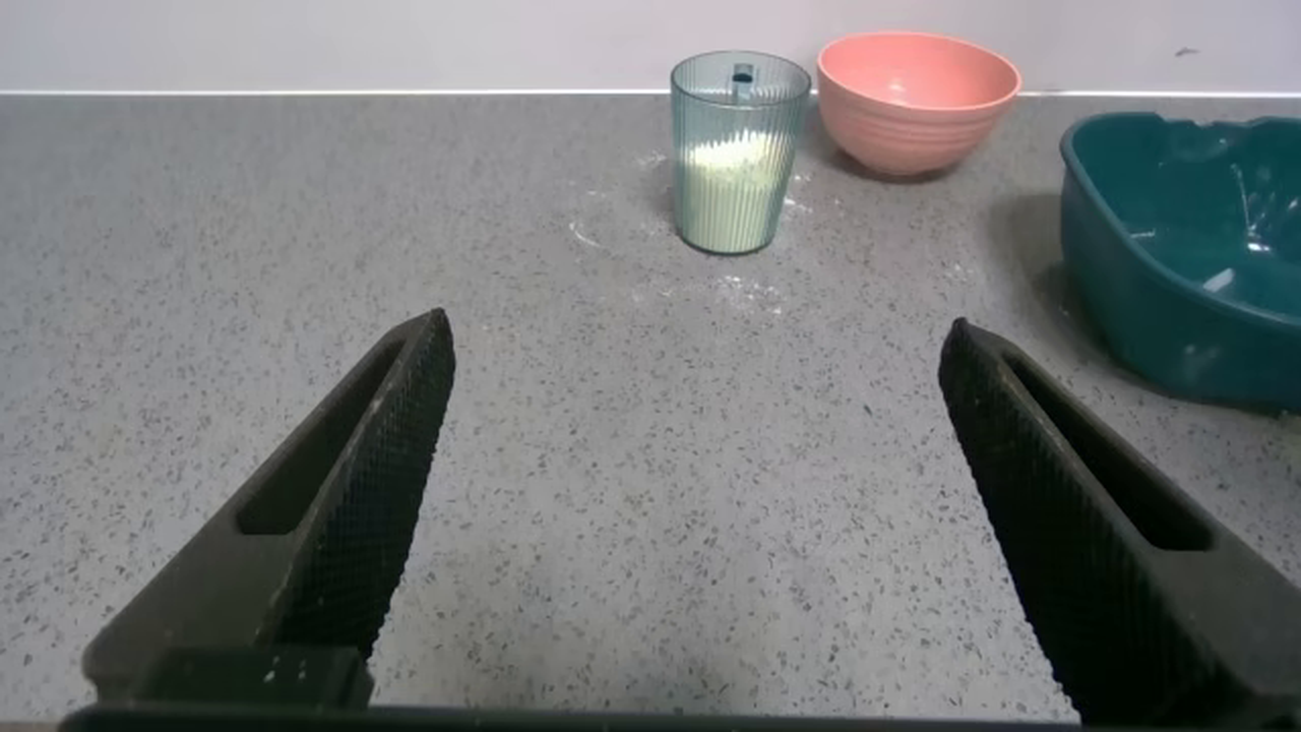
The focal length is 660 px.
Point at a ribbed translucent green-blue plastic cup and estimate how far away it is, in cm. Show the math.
Location: (738, 88)
Endpoints: (740, 51), (740, 253)
Apparent size = 253 - 51 = 202 px
True size ≈ 12.6 cm
Depth = focal length × true size / apparent size = 660 × 12.6 / 202 = 41.2 cm
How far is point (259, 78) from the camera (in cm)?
64.7
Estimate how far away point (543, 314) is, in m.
0.409
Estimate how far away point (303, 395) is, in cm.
36.3
